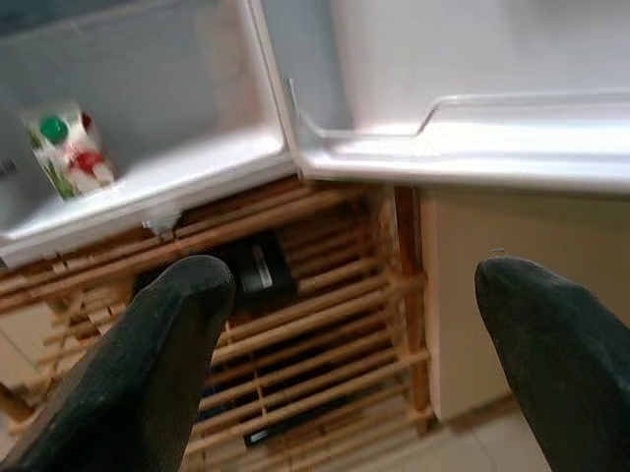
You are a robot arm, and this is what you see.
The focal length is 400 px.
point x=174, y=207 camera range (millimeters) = 466
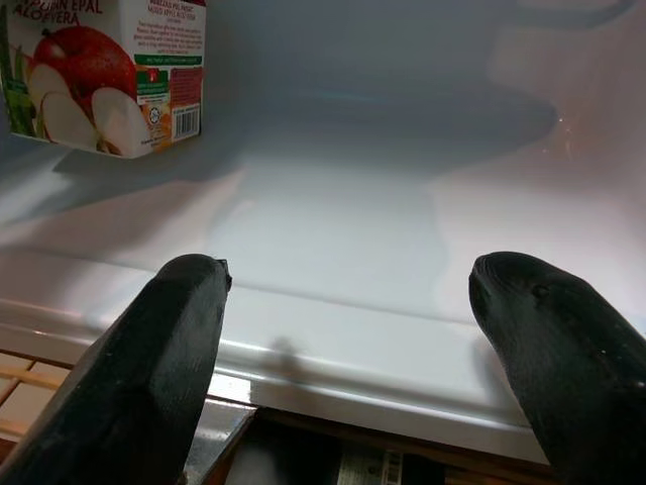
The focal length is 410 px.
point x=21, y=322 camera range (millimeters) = 148
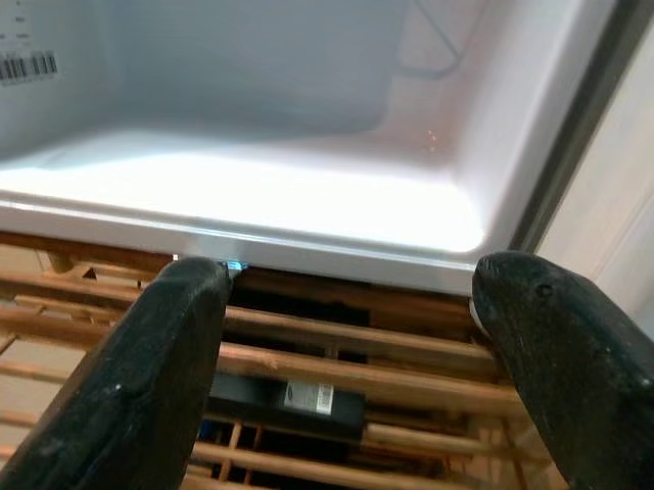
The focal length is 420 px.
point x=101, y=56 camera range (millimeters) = 385
